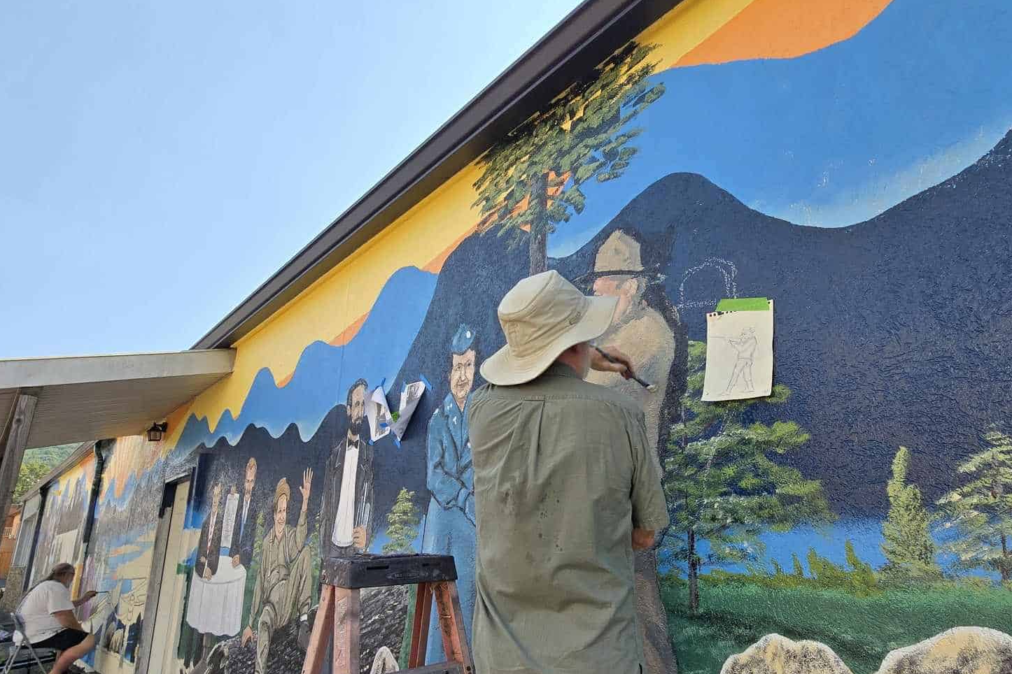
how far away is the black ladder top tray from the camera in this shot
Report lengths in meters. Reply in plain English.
Around 1.75 m.

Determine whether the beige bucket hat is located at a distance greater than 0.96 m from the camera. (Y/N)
Y

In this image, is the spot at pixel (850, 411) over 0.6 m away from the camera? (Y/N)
Y

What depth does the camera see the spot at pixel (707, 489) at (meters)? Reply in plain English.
Somewhere near 1.63 m.

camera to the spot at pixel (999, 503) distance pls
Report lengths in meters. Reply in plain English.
It's 1.27 m away.

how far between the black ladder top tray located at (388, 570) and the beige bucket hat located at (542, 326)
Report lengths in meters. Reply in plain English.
It comes to 0.71 m.

